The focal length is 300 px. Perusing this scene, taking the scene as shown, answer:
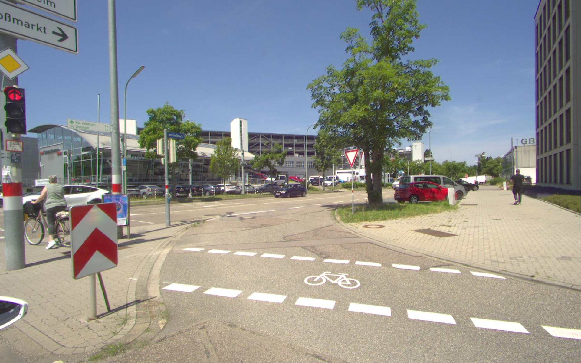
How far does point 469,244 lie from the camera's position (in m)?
7.52

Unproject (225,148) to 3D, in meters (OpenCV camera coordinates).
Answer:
(-7.53, -4.32, 34.42)

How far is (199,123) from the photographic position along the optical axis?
82.9ft

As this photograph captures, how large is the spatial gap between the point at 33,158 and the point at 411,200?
2882 inches

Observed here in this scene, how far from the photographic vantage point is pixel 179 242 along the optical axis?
8.13 meters

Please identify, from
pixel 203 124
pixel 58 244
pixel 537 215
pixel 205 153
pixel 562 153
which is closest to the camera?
pixel 58 244

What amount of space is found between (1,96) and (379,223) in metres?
10.9

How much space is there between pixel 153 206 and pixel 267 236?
15.0m

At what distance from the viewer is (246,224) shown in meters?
11.4

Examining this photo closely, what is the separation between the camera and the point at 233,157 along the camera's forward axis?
35.6m

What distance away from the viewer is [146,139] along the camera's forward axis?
2245 cm

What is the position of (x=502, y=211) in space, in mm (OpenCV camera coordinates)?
(9584, 1078, 13469)

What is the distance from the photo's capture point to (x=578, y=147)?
2491cm

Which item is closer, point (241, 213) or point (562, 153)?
point (241, 213)

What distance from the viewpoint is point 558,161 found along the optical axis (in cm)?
3016

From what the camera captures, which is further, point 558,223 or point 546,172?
point 546,172

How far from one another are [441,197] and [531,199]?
259 inches

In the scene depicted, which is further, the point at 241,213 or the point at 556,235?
the point at 241,213

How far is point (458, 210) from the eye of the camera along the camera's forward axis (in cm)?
1471

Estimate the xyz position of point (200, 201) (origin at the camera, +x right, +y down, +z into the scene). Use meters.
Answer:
(-8.02, 1.18, 26.25)

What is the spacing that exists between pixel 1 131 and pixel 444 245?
9684mm

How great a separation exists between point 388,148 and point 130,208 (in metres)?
11.3

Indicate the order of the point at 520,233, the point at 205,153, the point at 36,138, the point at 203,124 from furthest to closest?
1. the point at 36,138
2. the point at 205,153
3. the point at 203,124
4. the point at 520,233
